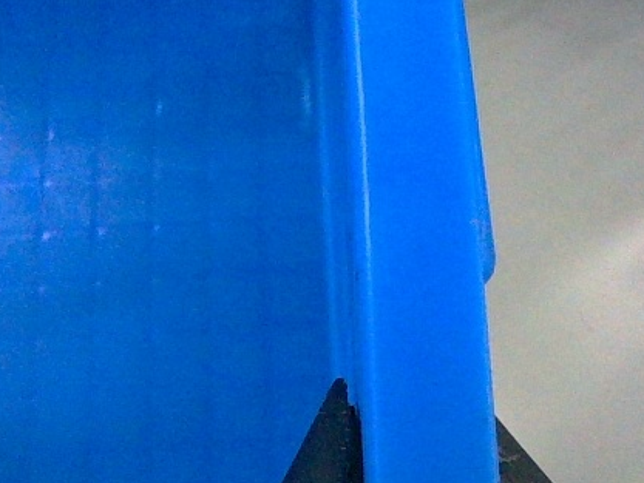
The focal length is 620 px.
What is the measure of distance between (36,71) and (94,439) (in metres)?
0.149

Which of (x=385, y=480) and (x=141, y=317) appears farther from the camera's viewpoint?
(x=141, y=317)

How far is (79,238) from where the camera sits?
241mm

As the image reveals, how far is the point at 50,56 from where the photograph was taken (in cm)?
26.1

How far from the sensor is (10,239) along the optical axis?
9.48 inches

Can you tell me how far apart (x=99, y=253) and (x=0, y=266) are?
1.46 inches

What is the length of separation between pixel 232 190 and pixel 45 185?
0.072m

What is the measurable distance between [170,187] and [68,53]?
7.4cm

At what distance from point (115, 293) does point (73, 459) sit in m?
0.060

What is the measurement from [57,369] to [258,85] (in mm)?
133

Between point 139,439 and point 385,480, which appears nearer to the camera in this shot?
point 385,480

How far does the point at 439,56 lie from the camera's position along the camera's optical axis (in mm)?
83

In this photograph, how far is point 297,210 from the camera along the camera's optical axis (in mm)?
243

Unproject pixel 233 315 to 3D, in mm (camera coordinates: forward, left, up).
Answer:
(232, 32, -28)

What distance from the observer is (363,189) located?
79mm

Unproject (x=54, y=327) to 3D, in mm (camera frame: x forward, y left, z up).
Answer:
(232, 98, -32)

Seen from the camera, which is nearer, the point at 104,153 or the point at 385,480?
the point at 385,480

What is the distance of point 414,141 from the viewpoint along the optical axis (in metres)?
0.080

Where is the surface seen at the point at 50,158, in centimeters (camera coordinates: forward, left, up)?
(24.9, 10.6, 3.3)

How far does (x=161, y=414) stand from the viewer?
0.222 meters

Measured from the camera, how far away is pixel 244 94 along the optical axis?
25.4 cm
